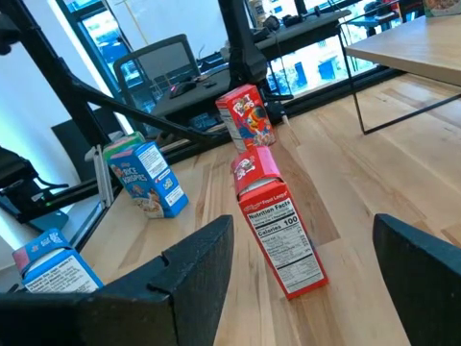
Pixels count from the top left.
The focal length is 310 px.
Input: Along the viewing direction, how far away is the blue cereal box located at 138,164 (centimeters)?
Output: 46.8 centimeters
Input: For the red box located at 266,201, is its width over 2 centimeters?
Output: yes
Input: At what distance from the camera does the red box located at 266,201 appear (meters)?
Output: 0.235 meters
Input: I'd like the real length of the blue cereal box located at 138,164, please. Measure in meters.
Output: 0.131 meters
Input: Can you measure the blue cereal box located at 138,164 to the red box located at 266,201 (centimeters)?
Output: 30.9 centimeters
